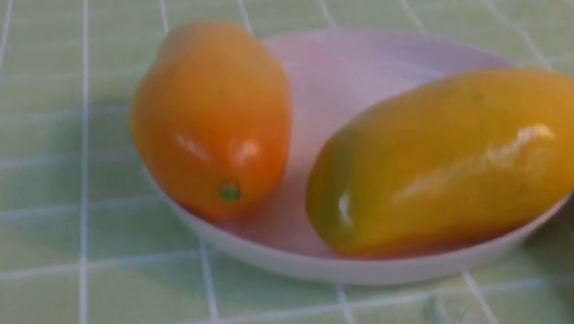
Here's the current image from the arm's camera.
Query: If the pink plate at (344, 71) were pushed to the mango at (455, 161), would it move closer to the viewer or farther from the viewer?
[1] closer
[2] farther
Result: [1]
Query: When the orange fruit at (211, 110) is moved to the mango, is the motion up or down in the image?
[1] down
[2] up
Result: [1]
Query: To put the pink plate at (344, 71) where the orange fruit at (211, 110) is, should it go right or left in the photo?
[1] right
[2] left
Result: [2]
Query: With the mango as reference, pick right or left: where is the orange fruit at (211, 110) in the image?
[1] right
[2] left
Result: [2]
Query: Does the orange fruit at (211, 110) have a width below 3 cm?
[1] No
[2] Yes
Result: [1]
